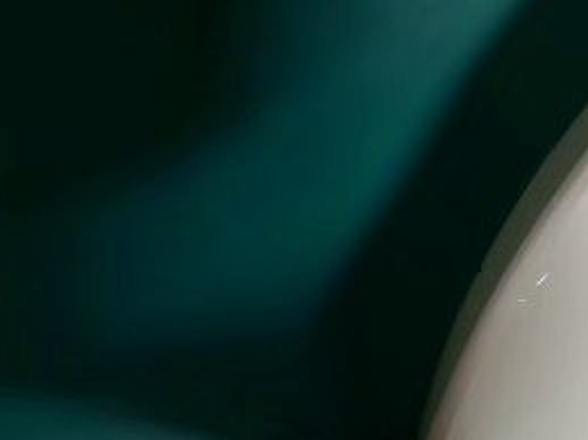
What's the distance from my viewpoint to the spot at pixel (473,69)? About 2.9 inches.
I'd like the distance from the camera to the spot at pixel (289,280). About 3.2 inches.
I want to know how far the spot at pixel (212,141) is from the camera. About 3.0 inches.
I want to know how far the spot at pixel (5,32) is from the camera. About 2.8 inches.
